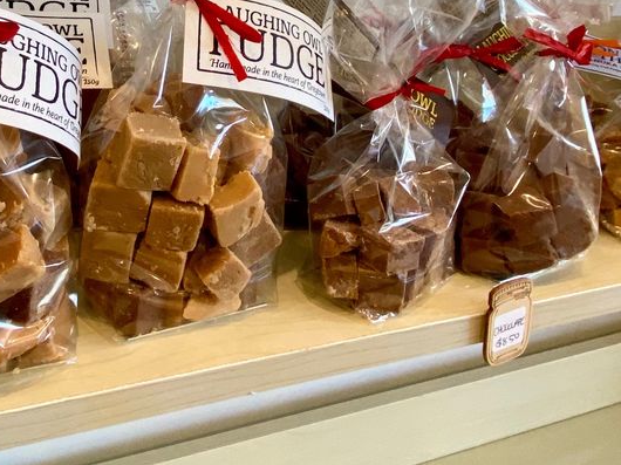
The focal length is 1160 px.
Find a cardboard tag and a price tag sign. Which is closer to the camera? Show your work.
Cardboard tag: at (5, 77), depth ≈ 40.5 cm
Price tag sign: at (507, 321), depth ≈ 47.1 cm
Compare the depths: 40.5 < 47.1
Closer: cardboard tag
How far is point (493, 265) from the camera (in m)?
0.493
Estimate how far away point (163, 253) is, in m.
0.423
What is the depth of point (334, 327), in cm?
45.1
